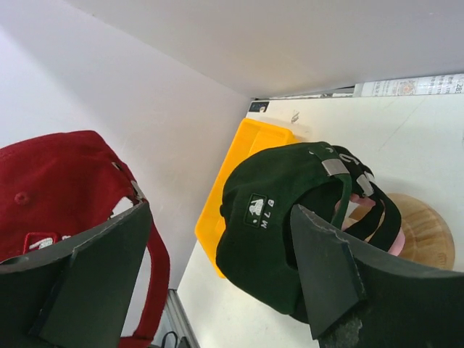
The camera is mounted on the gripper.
Tell me the distance between the camera and the dark green hat seen at (x=279, y=225). [centimeters] Answer in a sentence.

In camera coordinates, the dark green hat seen at (x=279, y=225) has a depth of 25.7 centimeters.

Distance, please: fingertips to the round wooden stand seen at (x=428, y=232). [centimeters] Answer in a sentence.

Right now, the round wooden stand seen at (x=428, y=232) is 33.0 centimeters from the gripper tips.

Where does the dark green hat seen at (x=279, y=225) sit, left or right, with respect to the gripper? Answer in a sentence.

To grasp the dark green hat seen at (x=279, y=225), the jaws have to slide right.

